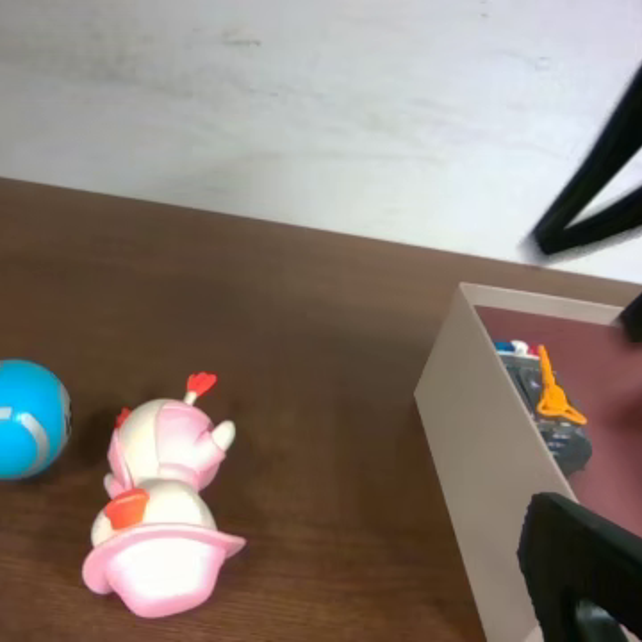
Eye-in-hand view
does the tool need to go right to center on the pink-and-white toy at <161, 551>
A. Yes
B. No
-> B. No
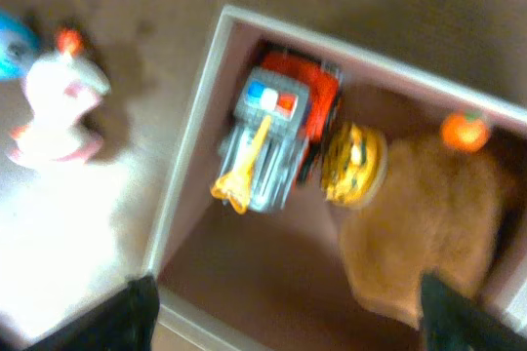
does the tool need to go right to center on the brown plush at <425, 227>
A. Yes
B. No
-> A. Yes
